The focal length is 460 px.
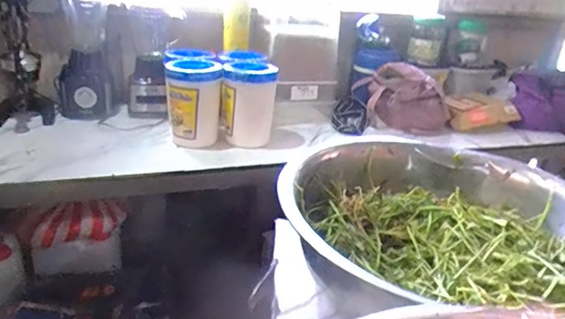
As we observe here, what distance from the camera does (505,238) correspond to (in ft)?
2.662

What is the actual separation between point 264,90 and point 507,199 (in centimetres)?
77.1

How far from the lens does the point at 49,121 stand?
1607 millimetres

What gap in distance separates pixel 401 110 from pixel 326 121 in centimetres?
28.3

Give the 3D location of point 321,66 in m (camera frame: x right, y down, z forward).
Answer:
(0.142, -0.340, 1.693)

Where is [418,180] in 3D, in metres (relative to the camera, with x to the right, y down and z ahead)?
(0.296, 0.045, 1.009)

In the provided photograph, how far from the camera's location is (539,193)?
939 millimetres

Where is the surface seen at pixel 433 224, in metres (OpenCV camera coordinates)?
(0.281, 0.121, 0.863)

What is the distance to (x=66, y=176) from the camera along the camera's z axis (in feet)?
3.814

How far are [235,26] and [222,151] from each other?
65.3cm

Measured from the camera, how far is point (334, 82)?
5.751ft

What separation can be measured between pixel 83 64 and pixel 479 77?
1714 millimetres

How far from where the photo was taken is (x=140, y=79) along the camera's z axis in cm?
167.2

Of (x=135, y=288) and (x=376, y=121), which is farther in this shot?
(x=376, y=121)

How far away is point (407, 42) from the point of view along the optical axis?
2133mm

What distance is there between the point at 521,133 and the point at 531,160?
83.5 cm

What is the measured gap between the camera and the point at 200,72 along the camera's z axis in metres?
1.368

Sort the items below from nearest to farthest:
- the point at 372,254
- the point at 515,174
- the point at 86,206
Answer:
the point at 372,254
the point at 515,174
the point at 86,206

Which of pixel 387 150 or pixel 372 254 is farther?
pixel 387 150

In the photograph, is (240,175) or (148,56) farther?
(148,56)

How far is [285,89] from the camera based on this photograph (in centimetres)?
166.1

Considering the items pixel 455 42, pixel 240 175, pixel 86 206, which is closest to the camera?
pixel 240 175

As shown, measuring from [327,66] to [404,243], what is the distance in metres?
0.999
